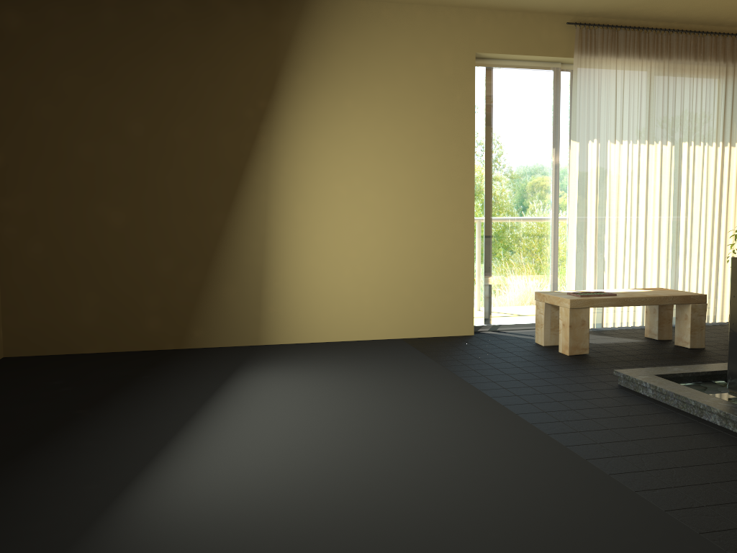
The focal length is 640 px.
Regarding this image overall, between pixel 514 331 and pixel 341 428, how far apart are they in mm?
2929

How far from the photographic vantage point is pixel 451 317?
528 cm

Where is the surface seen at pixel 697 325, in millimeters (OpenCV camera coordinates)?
(2422, 434, 4695)

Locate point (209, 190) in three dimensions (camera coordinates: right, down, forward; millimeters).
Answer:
(-1196, -572, 4789)

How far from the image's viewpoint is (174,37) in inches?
184

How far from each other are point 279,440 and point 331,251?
2410 mm

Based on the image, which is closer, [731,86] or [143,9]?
[143,9]

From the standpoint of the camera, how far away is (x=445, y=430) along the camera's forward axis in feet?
9.51

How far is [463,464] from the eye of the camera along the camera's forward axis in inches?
97.8

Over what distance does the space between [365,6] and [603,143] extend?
229 centimetres

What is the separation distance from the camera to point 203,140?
15.6 ft

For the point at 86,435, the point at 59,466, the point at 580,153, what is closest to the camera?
the point at 59,466

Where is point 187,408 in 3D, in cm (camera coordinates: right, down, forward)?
(-93, 73, 326)

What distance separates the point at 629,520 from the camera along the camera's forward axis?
6.61 ft

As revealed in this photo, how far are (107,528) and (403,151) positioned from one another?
3.73m

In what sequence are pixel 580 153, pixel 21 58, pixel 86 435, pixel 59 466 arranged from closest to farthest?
pixel 59 466
pixel 86 435
pixel 21 58
pixel 580 153

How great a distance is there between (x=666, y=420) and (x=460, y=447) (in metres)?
1.07

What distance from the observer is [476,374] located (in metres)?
3.95

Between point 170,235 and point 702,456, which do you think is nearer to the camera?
point 702,456

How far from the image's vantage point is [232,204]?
4.83m

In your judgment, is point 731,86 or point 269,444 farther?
point 731,86

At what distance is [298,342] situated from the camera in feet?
16.4

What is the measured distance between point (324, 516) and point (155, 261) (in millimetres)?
3162
